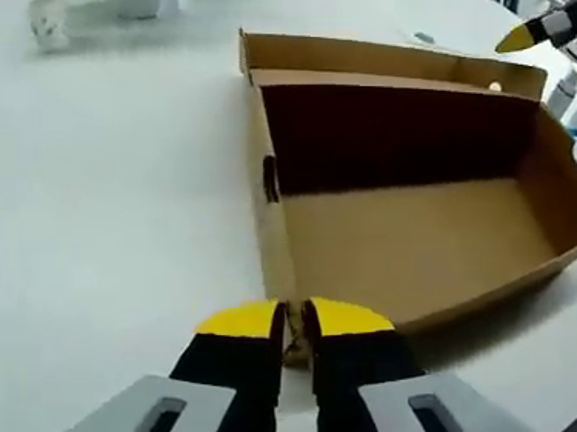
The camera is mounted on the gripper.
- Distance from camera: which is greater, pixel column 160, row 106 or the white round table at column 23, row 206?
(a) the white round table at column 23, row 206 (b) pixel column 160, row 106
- b
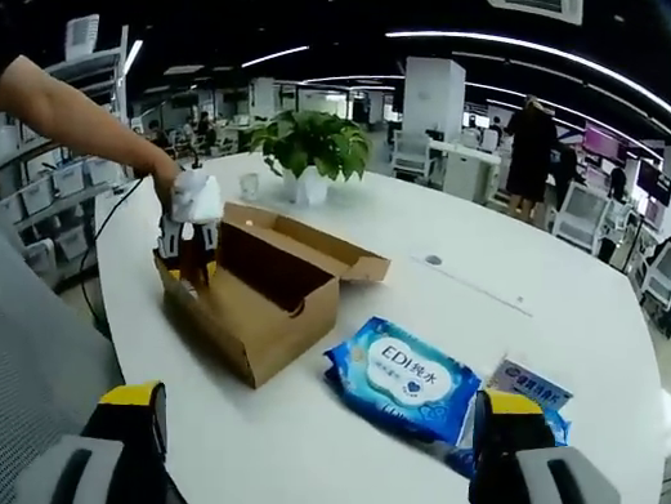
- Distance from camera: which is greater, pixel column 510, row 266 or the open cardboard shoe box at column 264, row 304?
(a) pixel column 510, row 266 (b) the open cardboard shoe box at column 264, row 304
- a
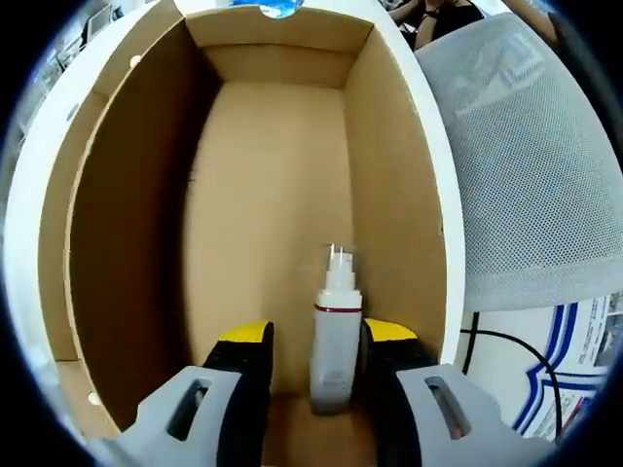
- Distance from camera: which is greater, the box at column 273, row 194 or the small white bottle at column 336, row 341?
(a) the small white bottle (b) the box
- b
